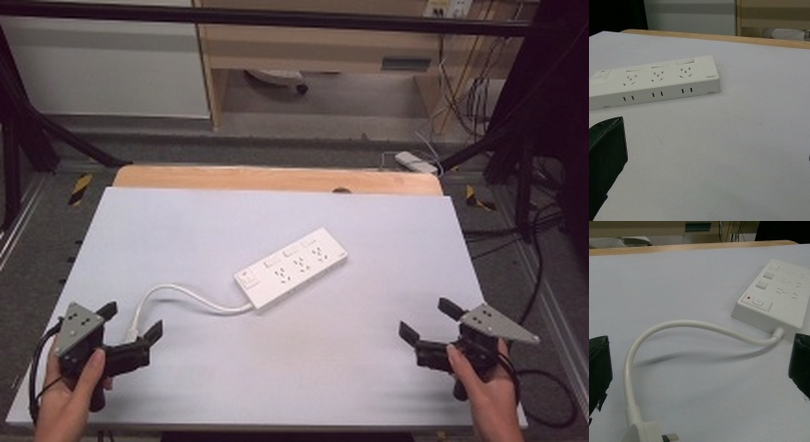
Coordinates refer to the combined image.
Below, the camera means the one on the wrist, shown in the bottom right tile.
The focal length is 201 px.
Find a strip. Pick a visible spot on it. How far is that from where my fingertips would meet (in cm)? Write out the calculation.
Where the fingertips would meet: pixel (696, 344), depth ≈ 11.4 cm
Strip: pixel (777, 292), depth ≈ 29.9 cm
Forward = object depth - fingertip depth = 29.9 - 11.4 = 18.5 cm
Right of the fingertips ≈ 13.8 cm
Down from the fingertips ≈ -6.7 cm
Straight-line distance = sqrt(forward^2 + right^2 + down^2) = sqrt(18.5^2 + 13.8^2 + (-6.7)^2) = 24.0 cm
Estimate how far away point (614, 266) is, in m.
0.368
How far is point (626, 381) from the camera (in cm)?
16.6
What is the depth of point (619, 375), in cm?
19.6
